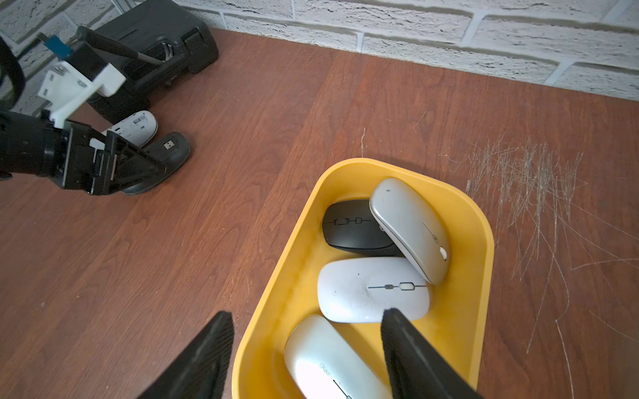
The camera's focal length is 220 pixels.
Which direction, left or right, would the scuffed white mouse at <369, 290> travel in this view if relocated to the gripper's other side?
left
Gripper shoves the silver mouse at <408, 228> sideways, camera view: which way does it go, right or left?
right
